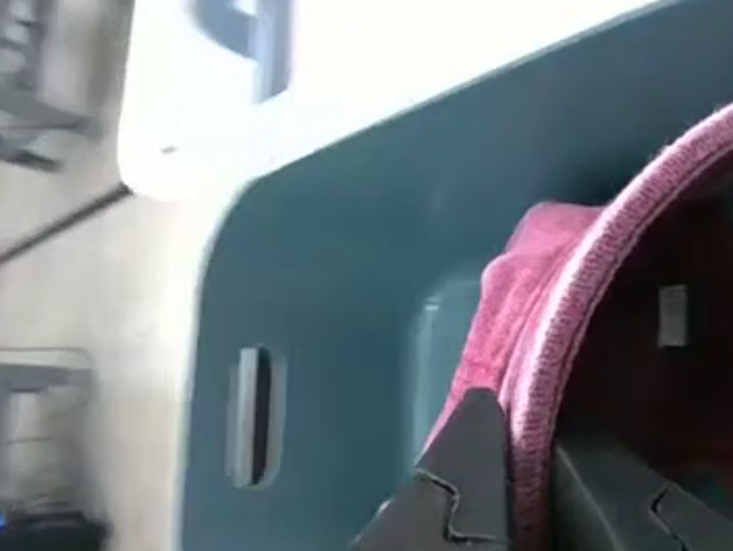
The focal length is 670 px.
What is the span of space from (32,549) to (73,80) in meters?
2.33

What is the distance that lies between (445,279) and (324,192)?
0.09 meters

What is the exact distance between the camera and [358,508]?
32.1 cm

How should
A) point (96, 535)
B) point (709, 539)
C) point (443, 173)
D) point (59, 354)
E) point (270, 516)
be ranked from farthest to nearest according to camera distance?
point (59, 354) > point (96, 535) > point (270, 516) > point (443, 173) > point (709, 539)

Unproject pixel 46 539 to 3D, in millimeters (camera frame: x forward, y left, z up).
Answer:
(2672, 1172, -987)

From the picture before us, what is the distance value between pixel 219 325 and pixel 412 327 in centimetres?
9.5

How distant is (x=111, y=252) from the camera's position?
122.72 inches

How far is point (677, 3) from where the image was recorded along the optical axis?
6.14 inches

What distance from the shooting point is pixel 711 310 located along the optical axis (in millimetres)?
127

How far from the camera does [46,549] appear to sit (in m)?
2.67

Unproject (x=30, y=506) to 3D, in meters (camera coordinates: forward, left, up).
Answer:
(2.959, 1.356, -0.950)

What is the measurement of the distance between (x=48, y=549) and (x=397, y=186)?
288.9 centimetres

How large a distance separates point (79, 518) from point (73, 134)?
1.91 metres

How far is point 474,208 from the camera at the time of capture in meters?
0.27

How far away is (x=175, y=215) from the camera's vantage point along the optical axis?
2734mm

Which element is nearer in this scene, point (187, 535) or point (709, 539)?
point (709, 539)

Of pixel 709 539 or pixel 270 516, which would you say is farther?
pixel 270 516

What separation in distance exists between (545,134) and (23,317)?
13.157 feet

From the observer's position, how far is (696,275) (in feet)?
0.42

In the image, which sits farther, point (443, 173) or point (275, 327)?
point (275, 327)

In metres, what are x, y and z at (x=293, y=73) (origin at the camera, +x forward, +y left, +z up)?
(0.516, 0.050, 0.146)

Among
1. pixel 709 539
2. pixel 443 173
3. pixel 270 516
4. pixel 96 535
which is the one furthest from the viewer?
pixel 96 535

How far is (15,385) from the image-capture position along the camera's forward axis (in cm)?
302.6
